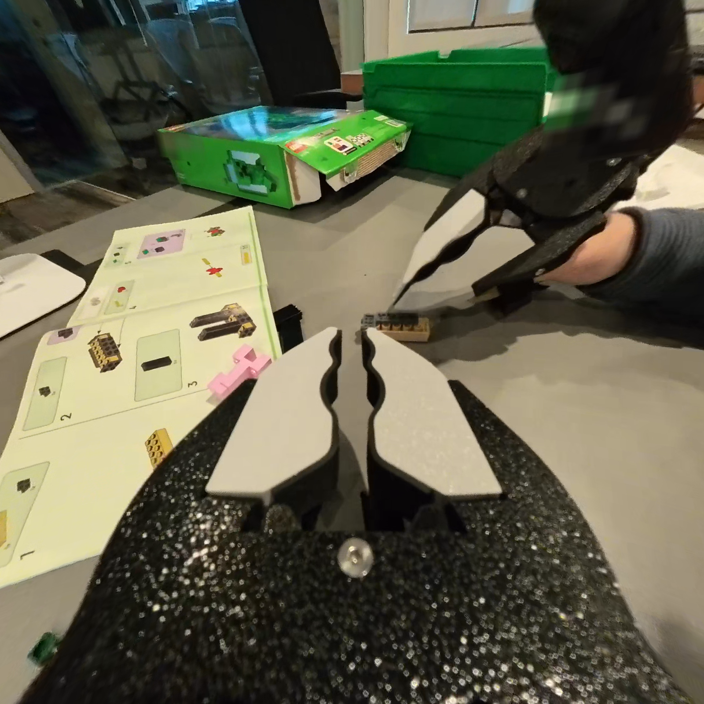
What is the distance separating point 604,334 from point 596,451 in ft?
0.346

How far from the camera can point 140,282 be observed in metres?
0.304

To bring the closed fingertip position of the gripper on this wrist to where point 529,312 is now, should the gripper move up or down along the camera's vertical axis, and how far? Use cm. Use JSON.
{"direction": "up", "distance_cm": 2.4}

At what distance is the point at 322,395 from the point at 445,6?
4631mm

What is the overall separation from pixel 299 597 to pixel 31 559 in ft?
0.622

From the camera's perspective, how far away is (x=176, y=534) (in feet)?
0.184

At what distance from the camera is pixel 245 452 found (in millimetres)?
72

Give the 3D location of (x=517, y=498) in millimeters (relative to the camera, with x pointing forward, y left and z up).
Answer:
(63, -35, -31)

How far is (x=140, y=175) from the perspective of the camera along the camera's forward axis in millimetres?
2710

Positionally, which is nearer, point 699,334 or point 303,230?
point 699,334

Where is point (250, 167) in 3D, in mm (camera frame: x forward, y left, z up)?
(395, 135, 246)

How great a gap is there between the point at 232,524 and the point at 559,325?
26.3 cm

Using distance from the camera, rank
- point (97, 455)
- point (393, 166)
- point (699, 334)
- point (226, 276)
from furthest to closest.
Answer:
point (393, 166) > point (226, 276) > point (699, 334) > point (97, 455)

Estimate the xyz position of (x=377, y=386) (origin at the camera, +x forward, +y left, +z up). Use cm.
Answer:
(9.8, -0.8, -1.2)

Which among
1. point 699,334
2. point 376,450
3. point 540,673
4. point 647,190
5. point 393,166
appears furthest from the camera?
point 393,166

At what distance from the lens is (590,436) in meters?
0.171

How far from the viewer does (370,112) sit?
45.6 cm

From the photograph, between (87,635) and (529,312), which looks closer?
(87,635)

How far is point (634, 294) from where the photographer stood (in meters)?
0.210

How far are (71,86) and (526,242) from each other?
4275mm

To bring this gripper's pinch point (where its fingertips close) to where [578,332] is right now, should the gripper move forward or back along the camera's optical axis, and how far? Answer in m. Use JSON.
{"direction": "forward", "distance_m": 0.083}

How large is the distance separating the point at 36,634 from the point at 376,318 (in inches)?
9.49

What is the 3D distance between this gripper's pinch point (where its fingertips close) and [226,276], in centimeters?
21.6

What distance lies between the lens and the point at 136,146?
230.8cm

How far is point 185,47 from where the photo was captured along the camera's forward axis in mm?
2825

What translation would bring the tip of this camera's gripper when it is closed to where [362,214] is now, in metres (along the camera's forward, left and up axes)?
(0.247, -0.013, 0.173)

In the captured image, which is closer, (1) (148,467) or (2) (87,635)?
(2) (87,635)
